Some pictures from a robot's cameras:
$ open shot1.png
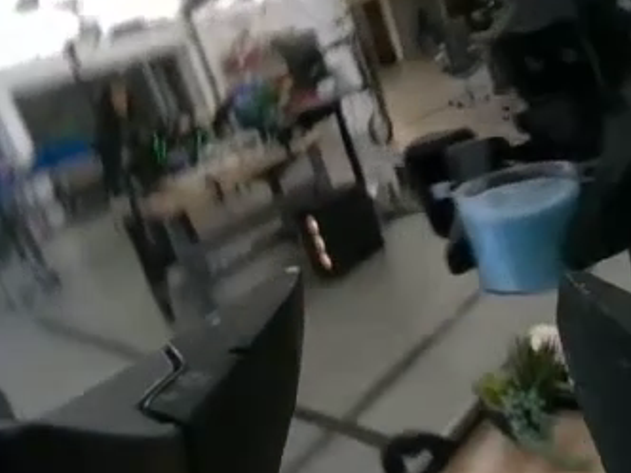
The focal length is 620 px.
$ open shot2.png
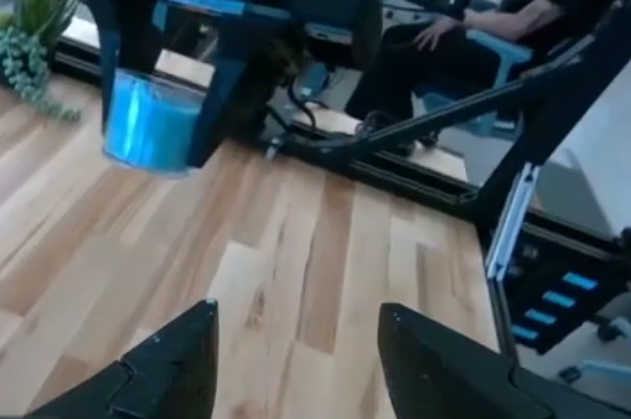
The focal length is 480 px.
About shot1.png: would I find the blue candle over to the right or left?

right

